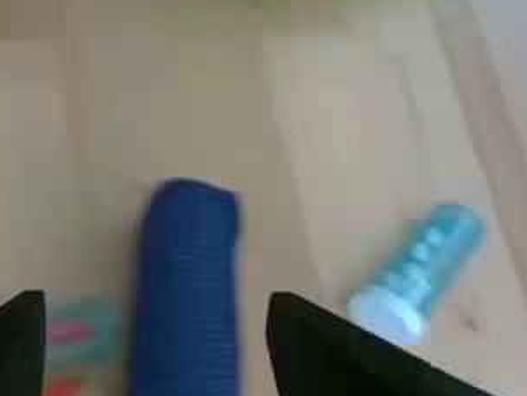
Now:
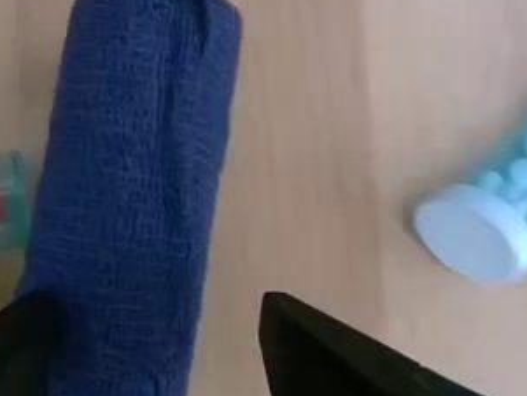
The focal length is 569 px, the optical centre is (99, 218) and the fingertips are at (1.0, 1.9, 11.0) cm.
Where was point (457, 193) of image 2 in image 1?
[370, 291]
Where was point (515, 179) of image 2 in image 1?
[407, 276]
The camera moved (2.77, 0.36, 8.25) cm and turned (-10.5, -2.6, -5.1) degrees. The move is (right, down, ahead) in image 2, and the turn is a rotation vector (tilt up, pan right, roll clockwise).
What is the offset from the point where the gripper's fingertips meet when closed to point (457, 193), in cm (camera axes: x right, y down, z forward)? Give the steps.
Same point in image 1: (370, 291)
Lens distortion: small
With the camera's turn undone = (370, 291) rotated by (10.5, 2.6, 5.1) degrees = (396, 212)
Shift in x = 396 - 457 = -61 px
Pixels from centre = 396 - 99 = 297 px
Depth = (focal length × move right - pixels from centre × move ahead) / shift = (569 × 2.77 - 297 × 8.25) / (-61) = (1576.13 - 2450.25) / (-61) = -874.12 / (-61) = 14.3 cm
Right of the camera = (x - centre x) × depth / focal length = (457 - 99) × 14.3 / 569 = 9.0 cm
Down from the camera = (y - centre y) × depth / focal length = (193 - 218) × 14.3 / 569 = -0.6 cm
From the fingertips = (right, down, depth) - fingertips = (9.0, -0.6, 14.3) - (1.0, 1.9, 11.0) = (8.0, -2.5, 3.3) cm
Between the fingers? no
